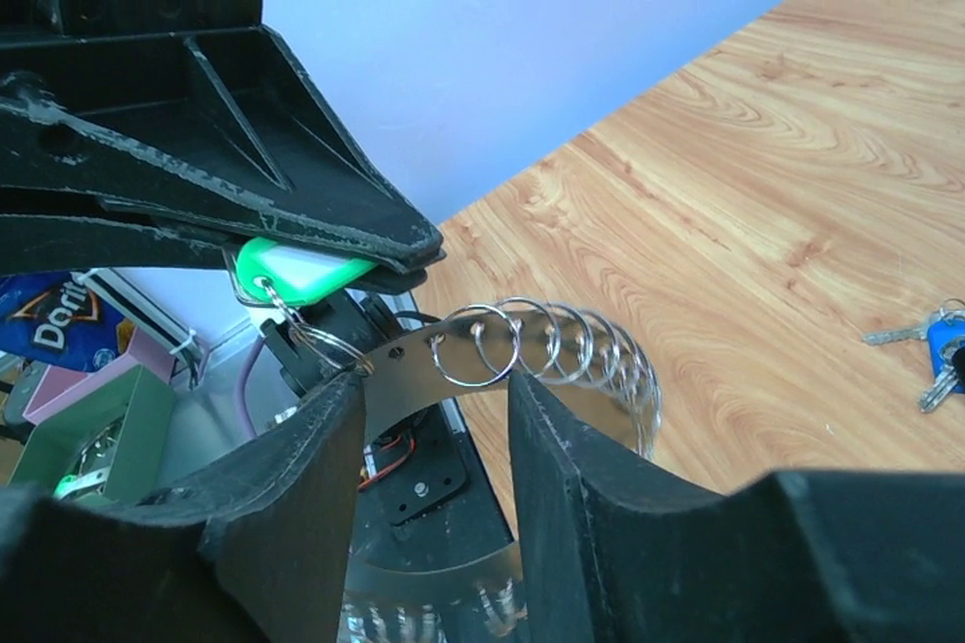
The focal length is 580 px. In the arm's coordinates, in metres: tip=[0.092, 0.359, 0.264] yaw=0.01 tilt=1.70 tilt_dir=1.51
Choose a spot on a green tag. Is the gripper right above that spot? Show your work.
Green tag: pixel (306, 273)
Where the gripper would land: (413, 387)
Offset right in the picture ~ -0.004 m
Offset up in the picture ~ 0.002 m
Picture right, in the arm's axes = (cos(yaw), sin(yaw)) = (cos(0.01), sin(0.01)) = (1.000, 0.010)
Picture up, in the arm's axes = (-sin(yaw), cos(yaw)) = (-0.010, 1.000)
Move = offset right * picture right + offset up * picture up = -0.004 * (1.000, 0.010) + 0.002 * (-0.010, 1.000) = (-0.004, 0.002) m
New position = tip + move = (0.092, 0.359) + (-0.004, 0.002) = (0.088, 0.361) m
Length of the move = sqrt((-0.004)**2 + 0.002**2) = 0.004 m
Lined up (within 0.02 m)? 0.004 < 0.02, so yes
